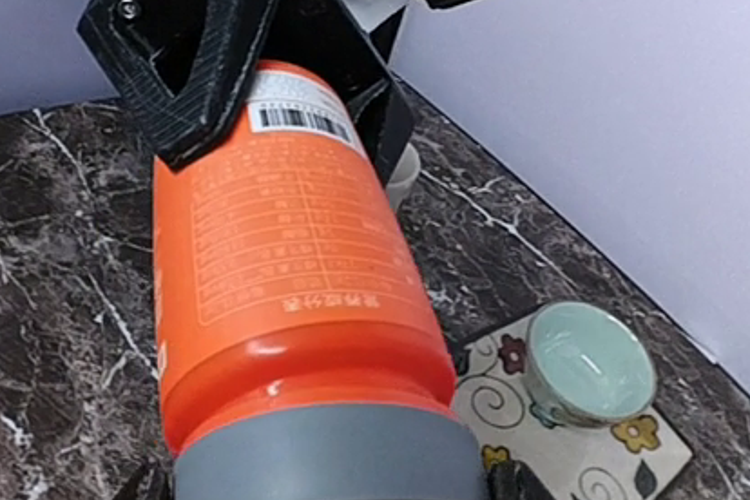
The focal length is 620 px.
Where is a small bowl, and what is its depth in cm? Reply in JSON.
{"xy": [589, 377], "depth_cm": 46.6}
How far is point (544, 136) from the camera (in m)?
0.753
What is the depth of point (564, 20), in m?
0.700
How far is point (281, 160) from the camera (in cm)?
11.8
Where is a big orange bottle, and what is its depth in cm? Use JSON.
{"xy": [332, 486], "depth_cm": 7.2}
